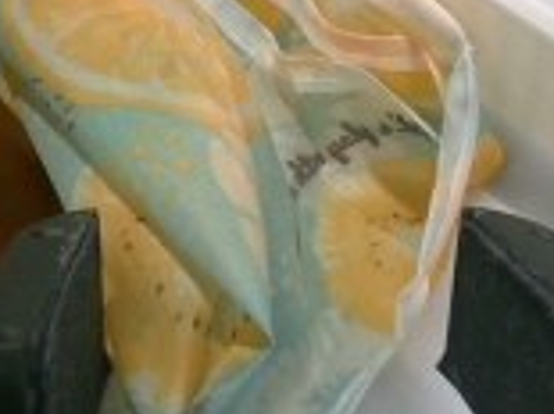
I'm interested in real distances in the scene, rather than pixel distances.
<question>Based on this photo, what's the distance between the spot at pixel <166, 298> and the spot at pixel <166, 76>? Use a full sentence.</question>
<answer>Measured point to point, the spot at pixel <166, 298> and the spot at pixel <166, 76> are 4.0 centimeters apart.</answer>
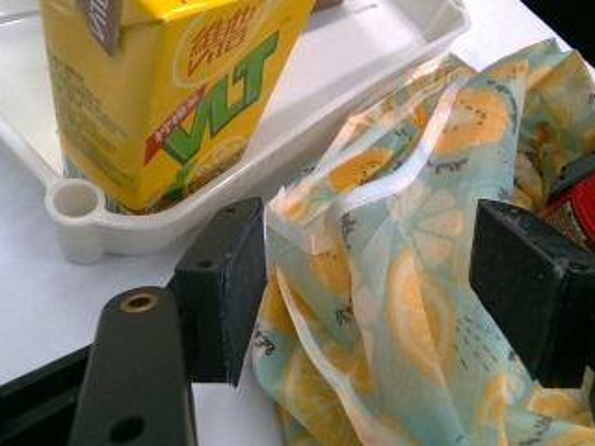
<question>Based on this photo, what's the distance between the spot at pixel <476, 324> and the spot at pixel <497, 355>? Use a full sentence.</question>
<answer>Measured point to point, the spot at pixel <476, 324> and the spot at pixel <497, 355> are 1.1 centimeters apart.</answer>
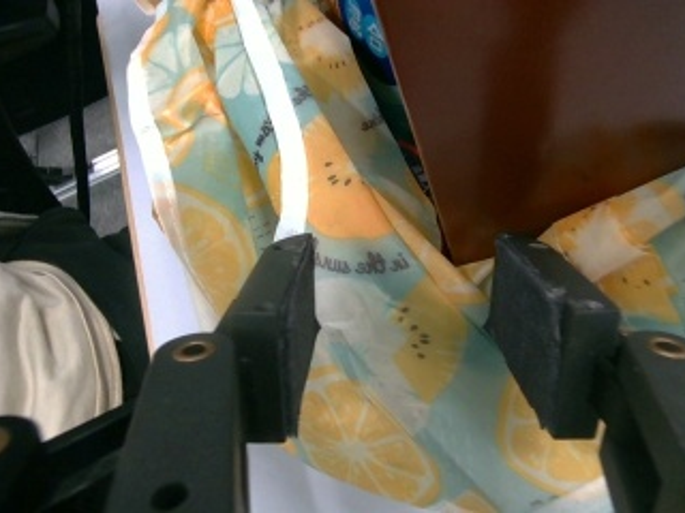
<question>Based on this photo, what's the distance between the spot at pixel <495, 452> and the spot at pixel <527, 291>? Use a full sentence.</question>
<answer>Measured point to point, the spot at pixel <495, 452> and the spot at pixel <527, 291> are 7.2 centimeters apart.</answer>
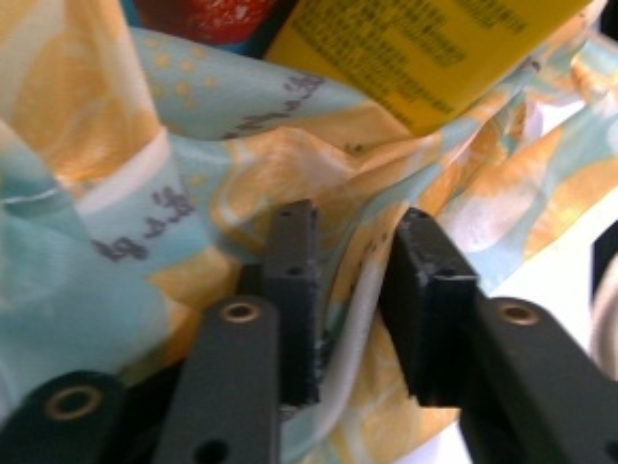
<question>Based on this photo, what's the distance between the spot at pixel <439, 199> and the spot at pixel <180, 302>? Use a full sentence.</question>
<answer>Measured point to point, the spot at pixel <439, 199> and the spot at pixel <180, 302> are 6.5 centimeters apart.</answer>
